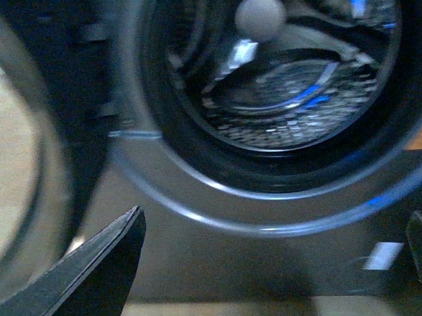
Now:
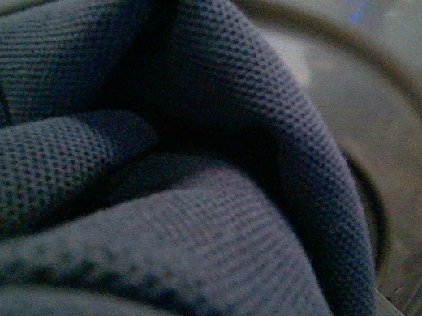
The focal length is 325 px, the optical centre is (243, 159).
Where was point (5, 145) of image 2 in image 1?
out of view
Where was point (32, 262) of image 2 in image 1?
out of view
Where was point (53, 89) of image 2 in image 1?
out of view
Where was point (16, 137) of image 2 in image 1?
out of view
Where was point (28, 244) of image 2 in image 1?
out of view
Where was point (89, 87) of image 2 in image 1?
out of view
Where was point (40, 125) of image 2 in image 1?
out of view
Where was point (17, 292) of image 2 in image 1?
out of view
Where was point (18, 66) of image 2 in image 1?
out of view
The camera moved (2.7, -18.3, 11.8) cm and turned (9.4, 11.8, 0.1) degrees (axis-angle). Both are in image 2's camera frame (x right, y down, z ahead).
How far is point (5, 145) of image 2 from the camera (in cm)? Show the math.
Same point in image 1: out of view, so can't triangulate
Estimated depth ≈ 5.3 cm
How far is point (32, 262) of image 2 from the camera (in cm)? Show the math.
Same point in image 1: out of view, so can't triangulate
Estimated depth ≈ 4.5 cm
